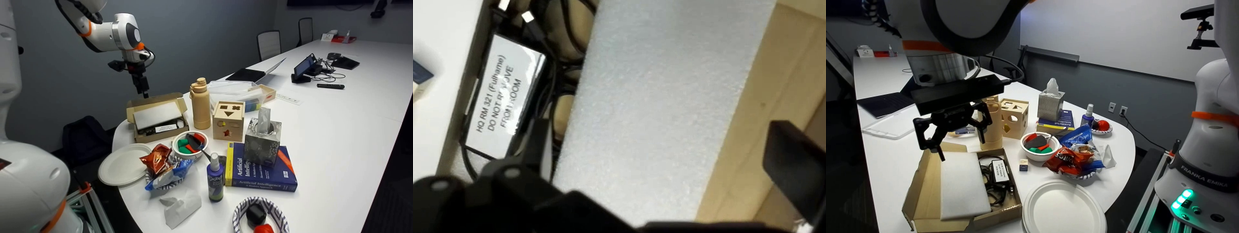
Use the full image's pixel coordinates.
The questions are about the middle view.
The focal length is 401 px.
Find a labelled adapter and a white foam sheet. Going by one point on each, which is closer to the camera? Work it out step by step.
Labelled adapter: pixel (504, 98), depth ≈ 32.1 cm
White foam sheet: pixel (666, 82), depth ≈ 28.0 cm
Compare the depths: 28.0 < 32.1
Closer: white foam sheet
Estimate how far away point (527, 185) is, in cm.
11.0
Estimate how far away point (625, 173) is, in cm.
30.4
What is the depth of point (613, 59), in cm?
29.2
